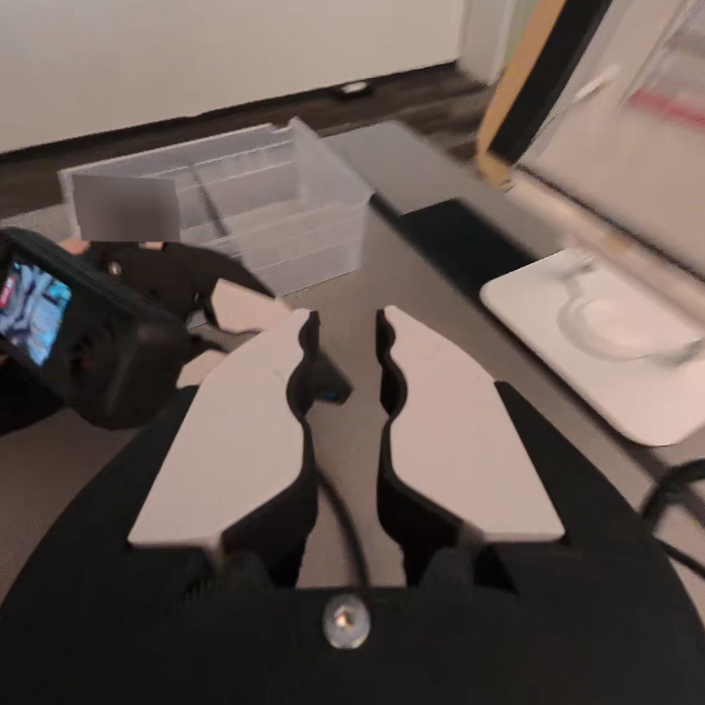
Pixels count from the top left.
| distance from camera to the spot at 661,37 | 25 cm |
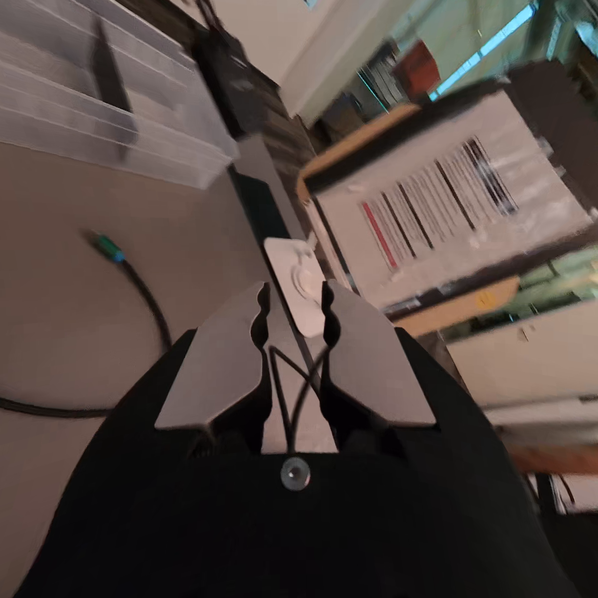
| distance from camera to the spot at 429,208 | 38 cm |
